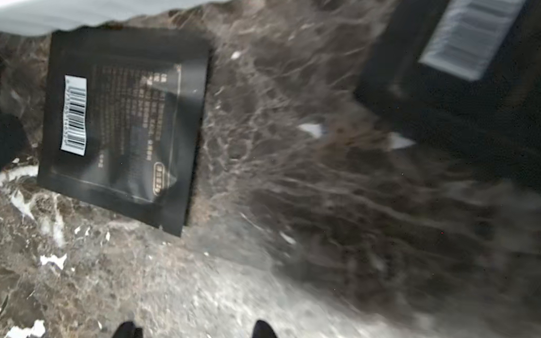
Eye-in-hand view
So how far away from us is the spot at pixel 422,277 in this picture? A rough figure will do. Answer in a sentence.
The spot at pixel 422,277 lies at roughly 140 millimeters from the camera.
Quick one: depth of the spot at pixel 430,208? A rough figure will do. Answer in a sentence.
Relative to the camera, the spot at pixel 430,208 sits at a depth of 137 millimeters.
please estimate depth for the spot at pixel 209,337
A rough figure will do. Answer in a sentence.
Seen from the camera, the spot at pixel 209,337 lies at a depth of 156 millimeters.
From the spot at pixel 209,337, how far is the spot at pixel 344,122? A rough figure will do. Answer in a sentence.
The real-world distance between the spot at pixel 209,337 and the spot at pixel 344,122 is approximately 101 millimeters.
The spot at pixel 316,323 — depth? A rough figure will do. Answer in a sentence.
The scene depth at the spot at pixel 316,323 is 148 millimeters.
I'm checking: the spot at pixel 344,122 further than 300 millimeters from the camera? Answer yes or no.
no
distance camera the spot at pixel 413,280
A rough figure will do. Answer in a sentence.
The image puts the spot at pixel 413,280 at a depth of 140 millimeters.
